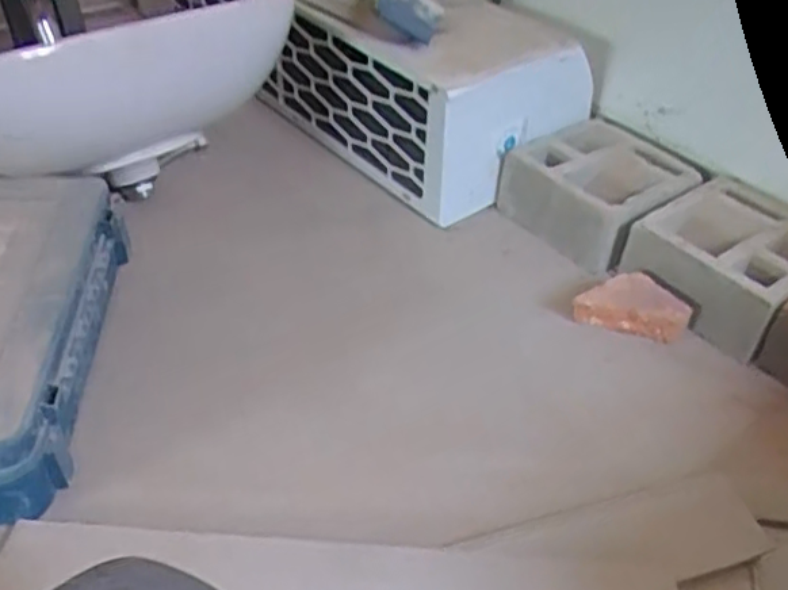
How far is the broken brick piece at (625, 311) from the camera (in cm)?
99.3
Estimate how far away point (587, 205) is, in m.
1.113
